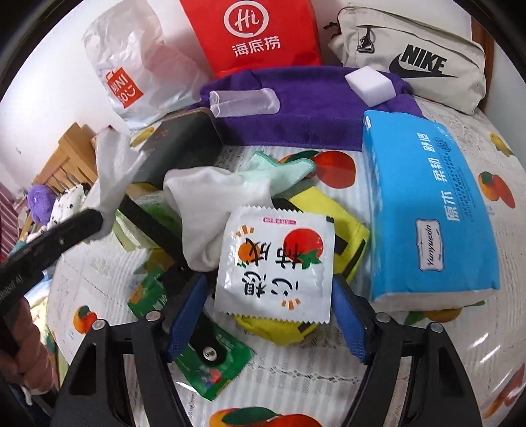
Question: Width of the white snack packet at pixel [274, 272] please.
Answer: ~6 centimetres

Question: From where the camera stands, is the blue tissue pack or the white snack packet at pixel [274, 272] closer?
Answer: the blue tissue pack

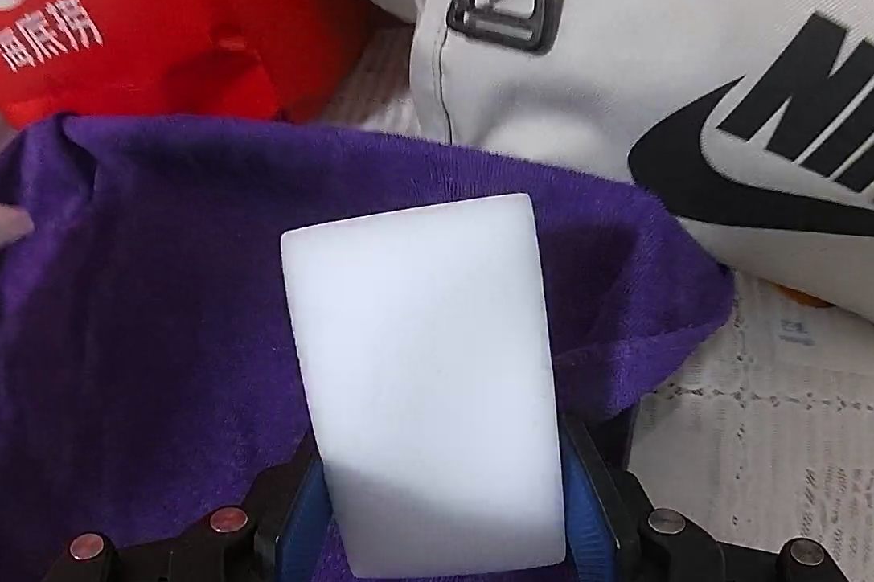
Question: Width of the white sponge block please.
Answer: ~5 centimetres

Question: From where the camera stands, is the white sponge block or the purple towel at pixel [108, 375] closer?
Answer: the white sponge block

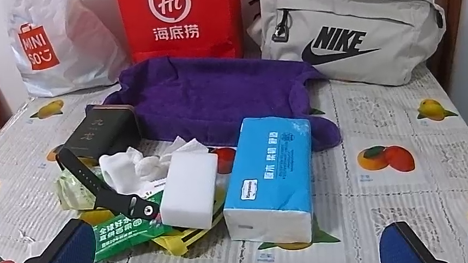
Question: From where the camera stands, is the white sponge block or the beige NIKE pouch closer?
Answer: the white sponge block

